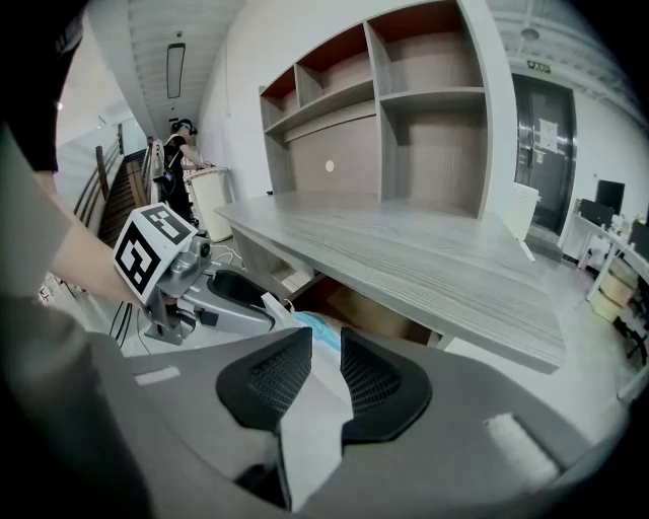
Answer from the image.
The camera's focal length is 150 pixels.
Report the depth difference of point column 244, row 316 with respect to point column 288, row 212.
-22.2 cm

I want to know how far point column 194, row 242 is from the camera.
14.6 cm

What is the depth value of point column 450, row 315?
8.0 cm

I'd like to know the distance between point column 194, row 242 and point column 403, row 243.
24.7 cm

